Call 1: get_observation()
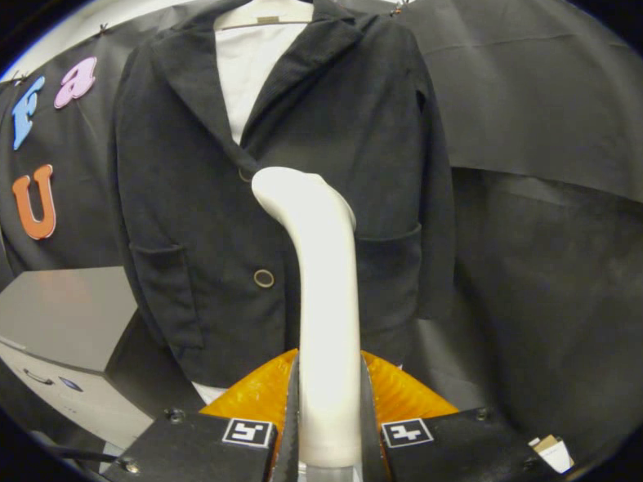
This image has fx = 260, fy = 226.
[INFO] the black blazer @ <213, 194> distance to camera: 25 centimetres
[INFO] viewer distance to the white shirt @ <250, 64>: 21 centimetres
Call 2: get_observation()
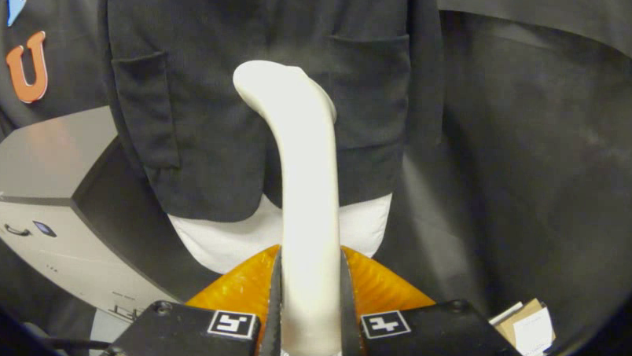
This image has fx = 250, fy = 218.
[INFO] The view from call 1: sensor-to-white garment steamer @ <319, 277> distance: 13 centimetres
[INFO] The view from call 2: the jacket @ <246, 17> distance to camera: 19 centimetres
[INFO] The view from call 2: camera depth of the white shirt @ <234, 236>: 36 centimetres
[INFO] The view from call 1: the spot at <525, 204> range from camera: 40 centimetres
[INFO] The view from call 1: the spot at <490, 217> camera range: 49 centimetres
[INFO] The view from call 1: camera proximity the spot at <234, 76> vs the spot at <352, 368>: the spot at <352, 368>
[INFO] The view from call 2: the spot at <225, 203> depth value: 31 centimetres
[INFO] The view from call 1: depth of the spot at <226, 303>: 28 centimetres
